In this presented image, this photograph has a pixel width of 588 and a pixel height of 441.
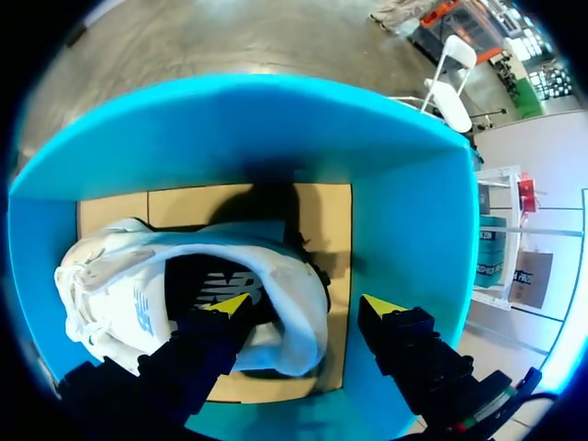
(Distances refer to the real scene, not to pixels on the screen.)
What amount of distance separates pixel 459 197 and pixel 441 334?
0.081 meters

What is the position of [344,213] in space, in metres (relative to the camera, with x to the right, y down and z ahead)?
(0.038, -0.013, 0.194)

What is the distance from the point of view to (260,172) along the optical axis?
0.132 m

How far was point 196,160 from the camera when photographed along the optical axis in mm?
91

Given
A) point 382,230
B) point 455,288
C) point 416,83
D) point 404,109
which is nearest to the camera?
point 404,109

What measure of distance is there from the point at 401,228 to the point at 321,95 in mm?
108

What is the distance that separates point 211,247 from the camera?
81mm

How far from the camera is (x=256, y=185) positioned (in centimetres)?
17.1

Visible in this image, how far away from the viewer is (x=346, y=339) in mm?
204

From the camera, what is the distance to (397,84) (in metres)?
1.163

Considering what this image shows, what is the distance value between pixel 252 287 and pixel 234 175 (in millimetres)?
84

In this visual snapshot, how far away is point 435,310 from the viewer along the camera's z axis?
92 mm

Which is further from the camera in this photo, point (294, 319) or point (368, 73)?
point (368, 73)

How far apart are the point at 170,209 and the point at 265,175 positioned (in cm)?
10.1

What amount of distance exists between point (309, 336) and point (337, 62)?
5.194 ft

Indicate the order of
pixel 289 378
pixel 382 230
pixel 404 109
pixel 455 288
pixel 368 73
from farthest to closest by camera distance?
1. pixel 368 73
2. pixel 289 378
3. pixel 382 230
4. pixel 455 288
5. pixel 404 109

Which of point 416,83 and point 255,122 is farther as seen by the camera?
point 416,83

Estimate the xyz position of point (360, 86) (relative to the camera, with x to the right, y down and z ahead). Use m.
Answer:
(0.380, -0.983, 1.071)

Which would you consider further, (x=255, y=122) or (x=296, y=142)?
(x=296, y=142)

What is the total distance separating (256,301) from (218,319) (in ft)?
0.218

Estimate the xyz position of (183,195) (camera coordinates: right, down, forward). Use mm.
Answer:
(-116, -29, 153)

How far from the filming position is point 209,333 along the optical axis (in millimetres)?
63

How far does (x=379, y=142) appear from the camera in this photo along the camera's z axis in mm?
81
